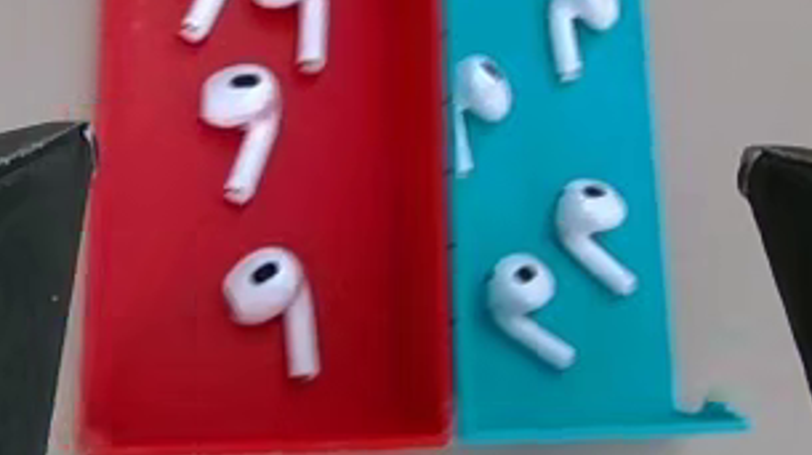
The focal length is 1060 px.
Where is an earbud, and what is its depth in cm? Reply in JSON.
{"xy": [264, 288], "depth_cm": 23.1}
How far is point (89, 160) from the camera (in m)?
0.099
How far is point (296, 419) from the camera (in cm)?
23.4
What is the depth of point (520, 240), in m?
0.265
